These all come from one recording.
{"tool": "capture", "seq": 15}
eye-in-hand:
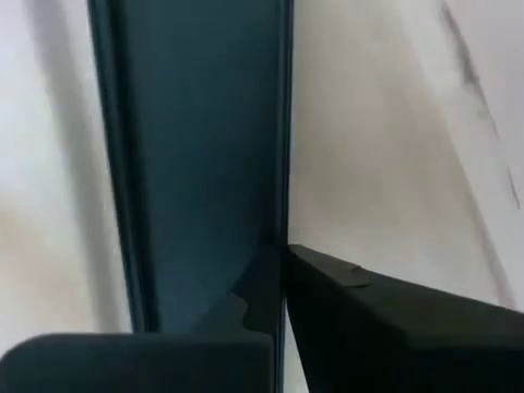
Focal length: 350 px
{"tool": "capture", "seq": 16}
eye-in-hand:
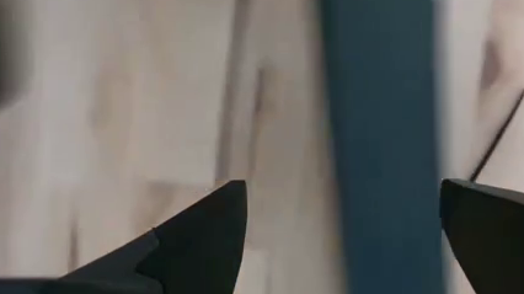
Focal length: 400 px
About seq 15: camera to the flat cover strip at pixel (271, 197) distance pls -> About 115 mm.
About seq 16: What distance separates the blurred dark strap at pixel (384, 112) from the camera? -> It's about 196 mm away.
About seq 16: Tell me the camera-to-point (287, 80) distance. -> The depth is 202 mm.
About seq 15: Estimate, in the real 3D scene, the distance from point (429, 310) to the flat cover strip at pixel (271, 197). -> About 66 mm.
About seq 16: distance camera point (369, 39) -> 193 mm or so.
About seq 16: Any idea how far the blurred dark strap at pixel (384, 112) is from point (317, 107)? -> Around 34 mm, point to point.
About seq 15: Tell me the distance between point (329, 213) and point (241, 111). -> 43 mm
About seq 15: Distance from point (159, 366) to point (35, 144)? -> ~103 mm
